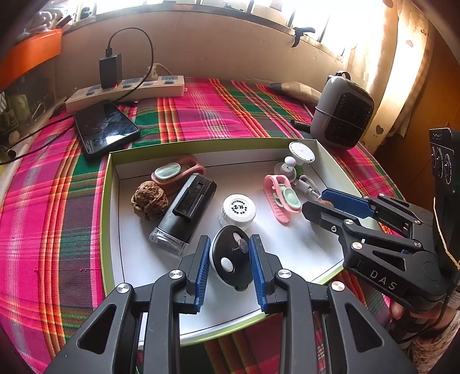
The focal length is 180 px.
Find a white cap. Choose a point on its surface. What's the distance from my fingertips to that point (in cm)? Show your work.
Where the fingertips would meet: at (229, 241), depth ~ 13.1 cm
White cap: at (238, 208), depth ~ 13.7 cm
Ahead = object depth - fingertip depth = 13.7 - 13.1 = 0.6 cm
Right of the fingertips ~ 0.7 cm
Down from the fingertips ~ -2.5 cm
Distance = sqrt(ahead**2 + right**2 + down**2) = sqrt(0.6**2 + 0.7**2 + (-2.5)**2) = 2.7 cm
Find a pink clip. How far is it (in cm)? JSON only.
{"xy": [280, 198], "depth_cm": 15.6}
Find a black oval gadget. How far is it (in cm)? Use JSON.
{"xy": [230, 260], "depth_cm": 10.8}
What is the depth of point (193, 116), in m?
0.248
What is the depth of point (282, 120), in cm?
31.4
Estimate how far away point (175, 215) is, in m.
0.119
